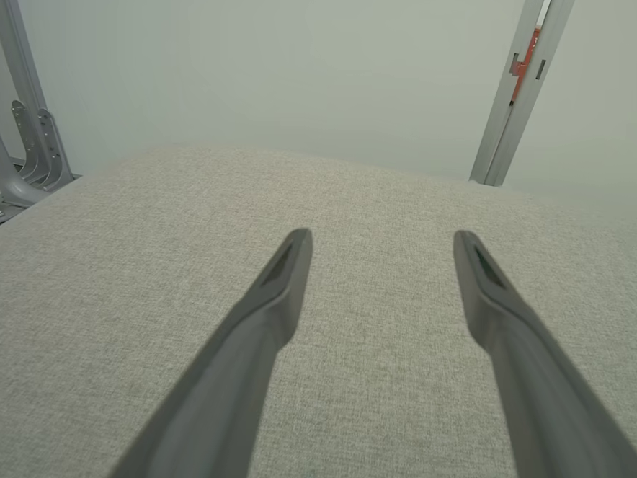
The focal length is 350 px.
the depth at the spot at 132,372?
8.2 inches.
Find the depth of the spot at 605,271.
11.0 inches.
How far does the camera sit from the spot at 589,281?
10.5 inches.
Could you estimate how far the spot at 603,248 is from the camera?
12.2 inches.
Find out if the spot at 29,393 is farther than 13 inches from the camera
No.
